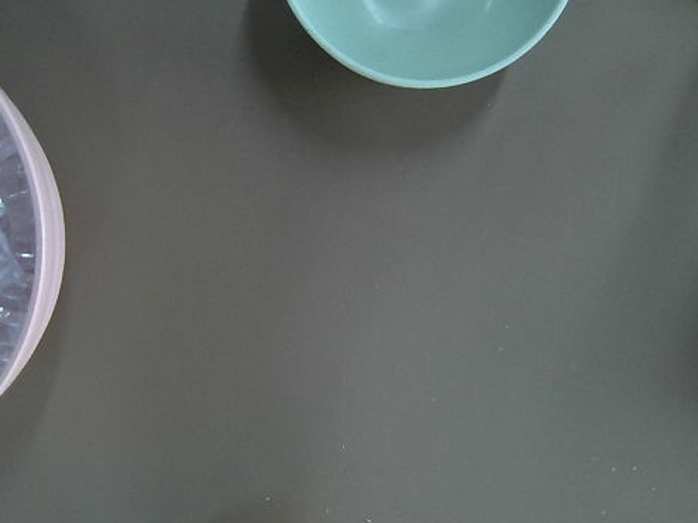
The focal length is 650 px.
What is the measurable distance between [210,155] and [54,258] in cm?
10.1

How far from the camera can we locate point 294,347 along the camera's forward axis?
1.123 ft

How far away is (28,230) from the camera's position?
27.4 centimetres

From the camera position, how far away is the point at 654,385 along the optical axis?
35.0 cm

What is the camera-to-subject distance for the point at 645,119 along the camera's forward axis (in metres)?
0.343

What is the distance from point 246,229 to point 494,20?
0.158 m

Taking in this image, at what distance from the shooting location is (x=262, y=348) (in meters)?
0.342

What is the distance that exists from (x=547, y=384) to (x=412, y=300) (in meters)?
0.084

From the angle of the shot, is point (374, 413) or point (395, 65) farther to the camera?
point (374, 413)

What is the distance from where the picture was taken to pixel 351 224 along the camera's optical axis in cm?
34.0

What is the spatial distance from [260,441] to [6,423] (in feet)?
0.444

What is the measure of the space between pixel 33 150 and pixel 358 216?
0.158 meters

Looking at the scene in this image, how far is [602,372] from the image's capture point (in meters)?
0.349

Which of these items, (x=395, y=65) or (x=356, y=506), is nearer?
(x=395, y=65)

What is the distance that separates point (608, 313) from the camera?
0.347m

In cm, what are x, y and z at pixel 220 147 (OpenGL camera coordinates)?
(-6.6, 5.9, -33.5)

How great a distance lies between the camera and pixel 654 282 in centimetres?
34.7

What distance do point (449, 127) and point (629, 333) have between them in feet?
0.471

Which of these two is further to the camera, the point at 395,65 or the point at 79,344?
the point at 79,344

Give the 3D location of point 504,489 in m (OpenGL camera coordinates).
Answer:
(0.082, -0.121, -0.350)

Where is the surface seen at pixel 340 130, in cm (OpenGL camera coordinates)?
(-0.4, 6.8, -33.7)
